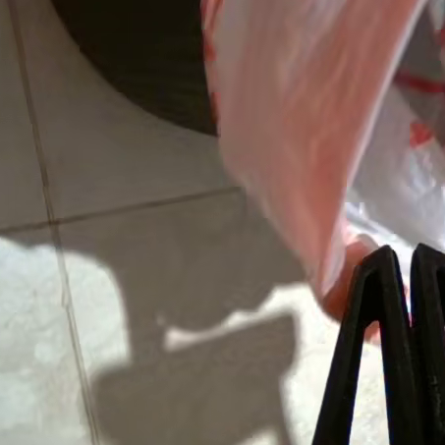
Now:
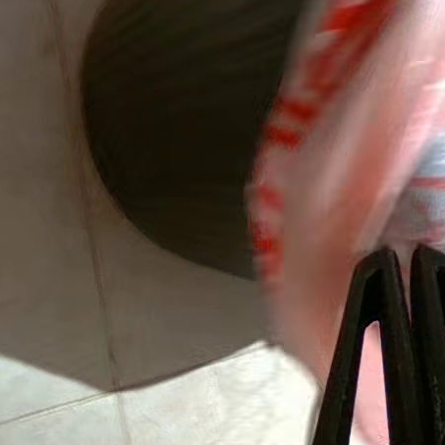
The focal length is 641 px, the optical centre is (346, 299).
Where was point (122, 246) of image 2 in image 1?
[55, 46]
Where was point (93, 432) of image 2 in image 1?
[24, 269]
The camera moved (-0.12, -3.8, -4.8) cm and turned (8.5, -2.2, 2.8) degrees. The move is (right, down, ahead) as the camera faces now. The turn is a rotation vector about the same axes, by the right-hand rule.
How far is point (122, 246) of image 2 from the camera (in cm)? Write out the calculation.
In image 1: (55, 46)
Lens distortion: small
Corrected for the turn = (55, 46) rotated by (-8.5, 2.2, -2.8) degrees = (87, 166)
Disparity in y = 166 - 246 = -80 px
Pixels from centre = 166 - 299 = -133 px
Depth = (focal length · move down - pixels from centre · move ahead) / disparity = (641 · (-3.8) - (-133) · (-4.8)) / (-80) = (-2435.8 - 638.4) / (-80) = -3074.2 / (-80) = 38.4 cm
